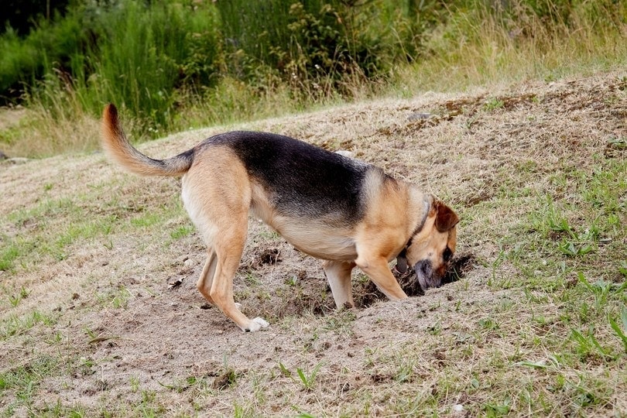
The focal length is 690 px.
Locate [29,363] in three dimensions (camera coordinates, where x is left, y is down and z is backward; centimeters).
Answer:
(190, 104, -462)

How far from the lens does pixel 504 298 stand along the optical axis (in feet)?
13.5

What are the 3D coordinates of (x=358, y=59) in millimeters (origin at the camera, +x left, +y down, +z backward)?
(-785, -2597, -11953)

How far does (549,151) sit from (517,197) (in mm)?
818

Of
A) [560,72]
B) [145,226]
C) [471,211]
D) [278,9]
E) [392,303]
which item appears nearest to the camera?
[392,303]

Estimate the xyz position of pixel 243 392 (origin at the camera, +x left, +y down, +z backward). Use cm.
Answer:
(38, 100, -376)

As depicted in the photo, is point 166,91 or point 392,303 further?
point 166,91

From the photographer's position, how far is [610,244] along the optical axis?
459 centimetres

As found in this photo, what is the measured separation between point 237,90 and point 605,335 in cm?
955

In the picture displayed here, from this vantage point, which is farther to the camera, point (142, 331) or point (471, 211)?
point (471, 211)

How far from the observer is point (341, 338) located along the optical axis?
13.5ft

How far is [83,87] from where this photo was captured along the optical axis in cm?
1364

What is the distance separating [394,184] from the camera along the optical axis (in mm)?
5156

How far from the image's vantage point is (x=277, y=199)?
4926 millimetres

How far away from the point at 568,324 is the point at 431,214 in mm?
1578

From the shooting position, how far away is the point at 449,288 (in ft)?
14.9

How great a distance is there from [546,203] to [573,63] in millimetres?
4286

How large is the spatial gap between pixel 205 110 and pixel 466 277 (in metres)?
8.74

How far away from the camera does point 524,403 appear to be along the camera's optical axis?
3.16m

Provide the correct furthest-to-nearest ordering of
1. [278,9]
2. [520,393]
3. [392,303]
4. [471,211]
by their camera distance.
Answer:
[278,9], [471,211], [392,303], [520,393]

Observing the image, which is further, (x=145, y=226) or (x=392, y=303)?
(x=145, y=226)

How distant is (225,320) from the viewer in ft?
16.5

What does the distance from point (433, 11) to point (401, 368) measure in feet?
34.5
